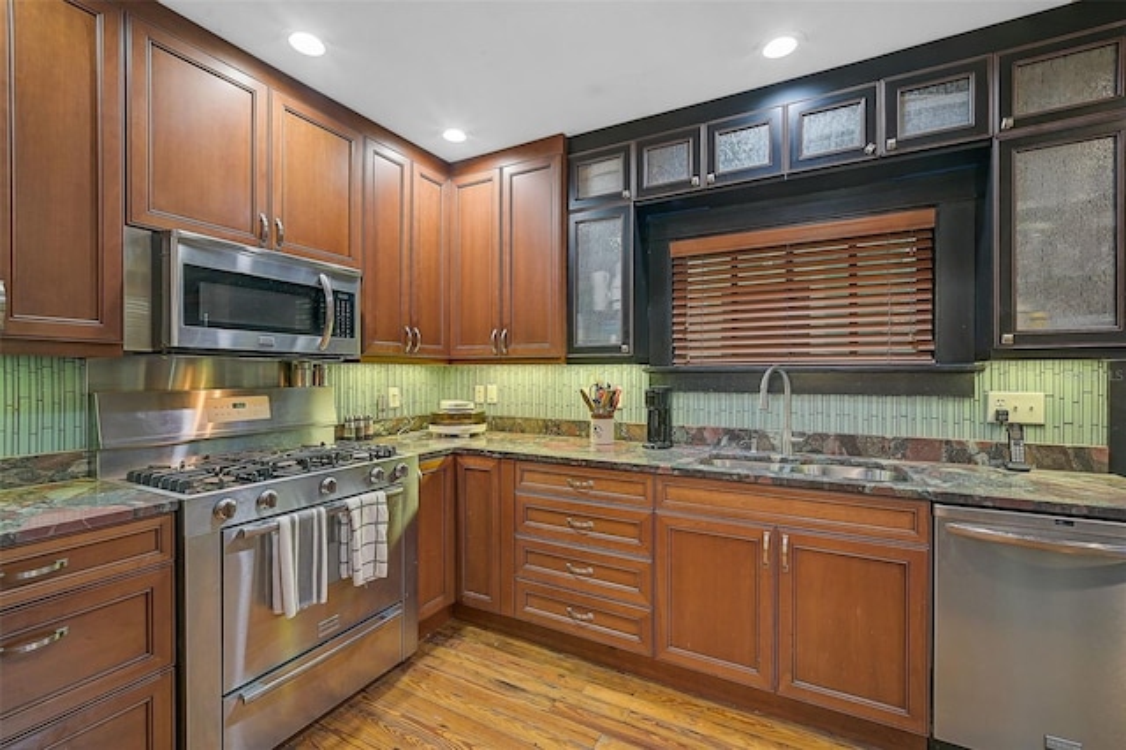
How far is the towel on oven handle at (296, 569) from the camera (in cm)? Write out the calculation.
Edge pixels: (293, 512), (293, 617)
Real span ≈ 37.3 cm
Apparent span = 617 - 512 = 105 px
Focal length ≈ 530 px
Distance = focal length * real span / apparent span = 530 * 37.3 / 105 = 188.3 cm
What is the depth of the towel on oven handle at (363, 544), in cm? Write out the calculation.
Edge pixels: (363, 494), (365, 584)
Real span ≈ 36.1 cm
Apparent span = sqrt((365 - 363)^2 + (584 - 494)^2) = 90 px
Distance = focal length * real span / apparent span = 530 * 36.1 / 90 = 212.6 cm
